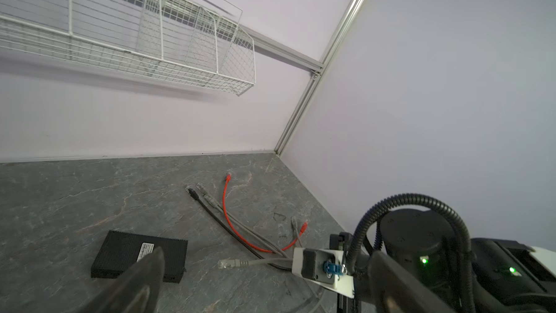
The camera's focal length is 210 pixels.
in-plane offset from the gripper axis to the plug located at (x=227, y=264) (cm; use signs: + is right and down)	-7, 32
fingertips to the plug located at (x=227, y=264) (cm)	41
